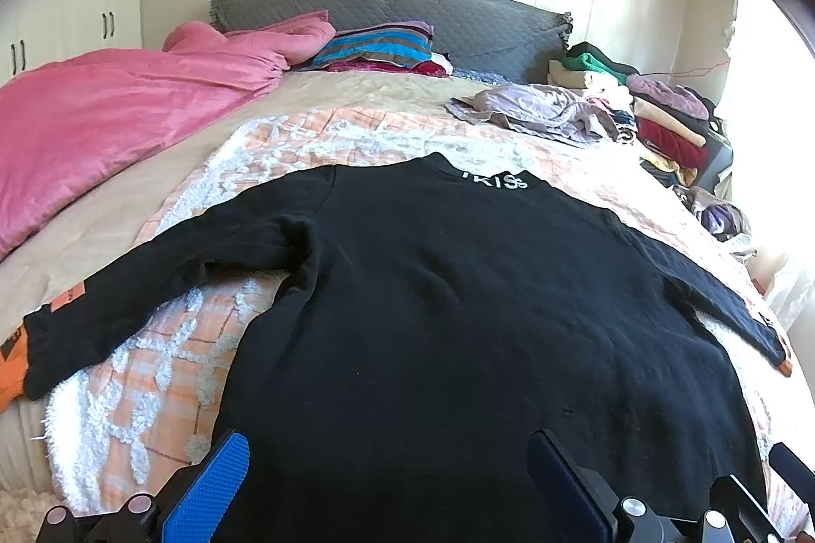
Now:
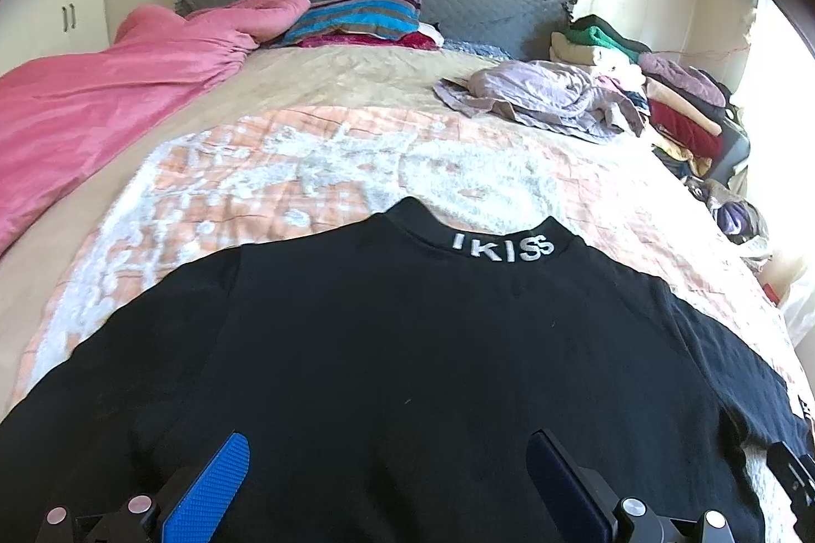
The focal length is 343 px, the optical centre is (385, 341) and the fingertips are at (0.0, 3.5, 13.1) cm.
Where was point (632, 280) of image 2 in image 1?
[586, 209]
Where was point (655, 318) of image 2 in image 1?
[604, 228]
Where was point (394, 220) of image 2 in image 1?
[427, 162]
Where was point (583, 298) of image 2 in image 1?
[547, 209]
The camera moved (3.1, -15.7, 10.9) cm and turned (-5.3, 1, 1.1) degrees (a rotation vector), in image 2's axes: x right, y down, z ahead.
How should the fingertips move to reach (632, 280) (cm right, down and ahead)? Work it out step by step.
Match in image 1: (586, 209)
Lens distortion: too large to triangulate
Depth ≈ 23.8 cm
Right of the camera ≈ 21.5 cm
Down from the camera ≈ -5.2 cm
Offset = (right, down, depth) - fingertips = (21.5, -5.2, 23.8) - (0.0, 3.5, 13.1) = (21.5, -8.7, 10.7) cm
Would the fingertips close on that exact spot? no
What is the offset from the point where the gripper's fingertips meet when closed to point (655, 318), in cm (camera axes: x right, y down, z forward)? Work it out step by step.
Match in image 1: (604, 228)
Lens distortion: too large to triangulate
Depth ≈ 21.0 cm
Right of the camera ≈ 21.6 cm
Down from the camera ≈ -1.8 cm
Offset = (right, down, depth) - fingertips = (21.6, -1.8, 21.0) - (0.0, 3.5, 13.1) = (21.6, -5.3, 7.9) cm
Would the fingertips close on that exact spot? no
